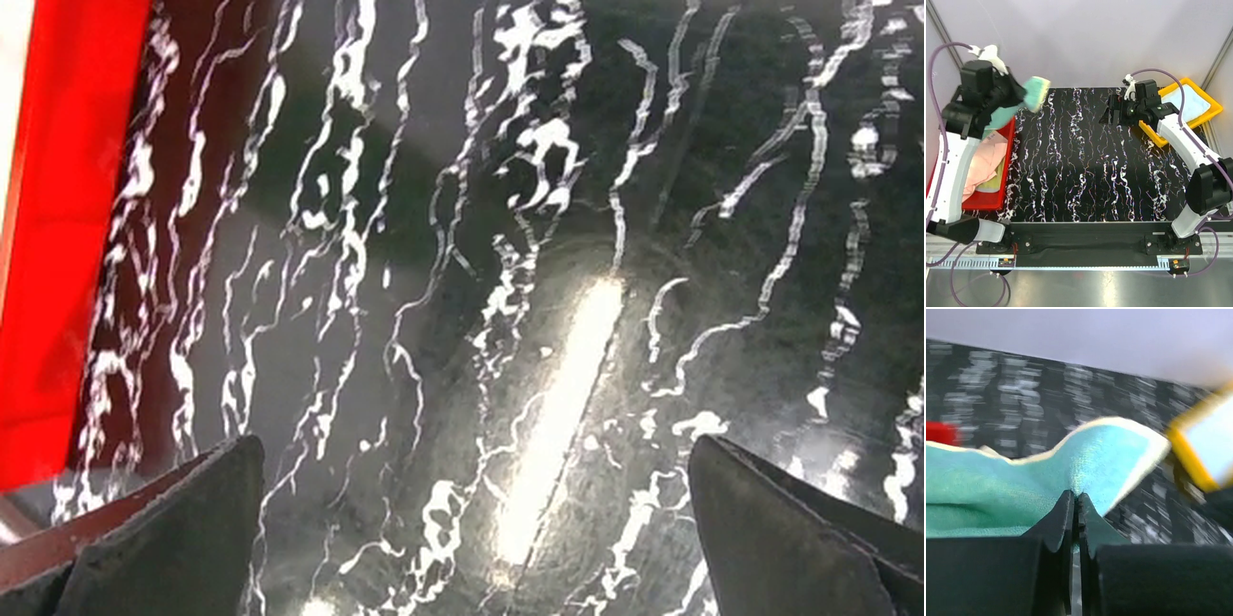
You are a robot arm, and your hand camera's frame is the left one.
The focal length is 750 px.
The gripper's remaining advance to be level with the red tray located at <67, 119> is 33 centimetres.
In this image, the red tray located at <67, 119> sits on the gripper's left.
